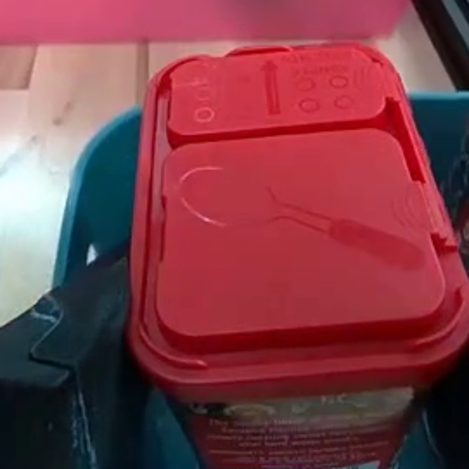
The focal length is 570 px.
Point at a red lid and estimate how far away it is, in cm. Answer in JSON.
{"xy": [303, 298], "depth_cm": 7.2}
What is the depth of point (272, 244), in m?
0.077
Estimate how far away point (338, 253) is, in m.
0.075
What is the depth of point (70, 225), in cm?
12.2
